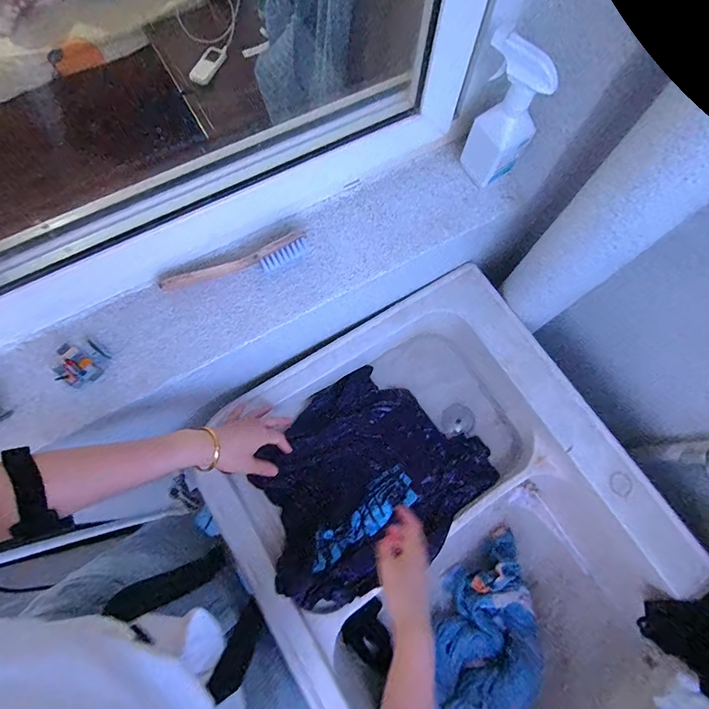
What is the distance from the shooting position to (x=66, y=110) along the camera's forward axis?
1282mm

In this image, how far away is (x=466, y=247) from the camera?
663 mm

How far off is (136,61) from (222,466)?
1.421m

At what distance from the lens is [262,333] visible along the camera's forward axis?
0.557m

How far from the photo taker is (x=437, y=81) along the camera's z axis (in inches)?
19.76

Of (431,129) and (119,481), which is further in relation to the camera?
(431,129)

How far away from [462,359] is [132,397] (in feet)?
1.922

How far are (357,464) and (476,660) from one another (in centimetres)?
39.2

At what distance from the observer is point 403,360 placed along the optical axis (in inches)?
31.38

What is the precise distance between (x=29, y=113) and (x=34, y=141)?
0.079 meters

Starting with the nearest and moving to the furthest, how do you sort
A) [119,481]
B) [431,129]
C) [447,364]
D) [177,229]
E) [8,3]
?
[119,481], [177,229], [431,129], [447,364], [8,3]

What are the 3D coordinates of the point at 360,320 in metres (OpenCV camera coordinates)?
(0.011, -0.060, 0.707)

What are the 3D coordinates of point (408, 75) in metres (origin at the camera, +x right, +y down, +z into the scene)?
(0.072, -0.374, 0.540)

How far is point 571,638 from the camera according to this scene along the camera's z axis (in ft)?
2.451

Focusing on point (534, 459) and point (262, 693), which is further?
point (534, 459)

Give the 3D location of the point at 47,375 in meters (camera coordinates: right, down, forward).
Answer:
(-0.387, 0.026, 0.508)

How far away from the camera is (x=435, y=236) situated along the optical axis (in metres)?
0.607

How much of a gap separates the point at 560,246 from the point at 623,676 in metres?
0.707

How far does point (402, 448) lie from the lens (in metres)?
0.725

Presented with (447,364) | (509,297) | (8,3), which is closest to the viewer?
(509,297)

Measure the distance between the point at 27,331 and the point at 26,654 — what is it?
0.402 meters

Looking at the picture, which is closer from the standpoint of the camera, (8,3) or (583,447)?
(583,447)

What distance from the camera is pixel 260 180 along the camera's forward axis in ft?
1.631
